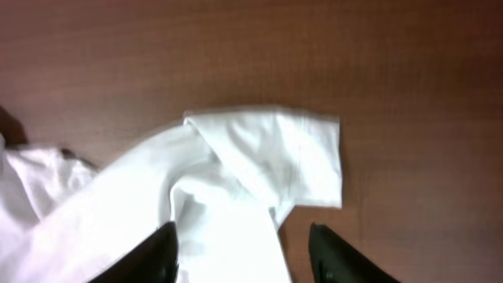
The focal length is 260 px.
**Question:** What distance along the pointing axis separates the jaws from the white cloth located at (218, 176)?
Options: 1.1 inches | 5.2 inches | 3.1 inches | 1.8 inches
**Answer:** 5.2 inches

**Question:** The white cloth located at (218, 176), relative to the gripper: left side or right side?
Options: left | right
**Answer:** left

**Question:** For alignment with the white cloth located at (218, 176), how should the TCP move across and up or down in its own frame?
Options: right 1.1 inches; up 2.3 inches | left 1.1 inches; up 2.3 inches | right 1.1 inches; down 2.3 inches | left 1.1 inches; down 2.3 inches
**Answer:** left 1.1 inches; down 2.3 inches

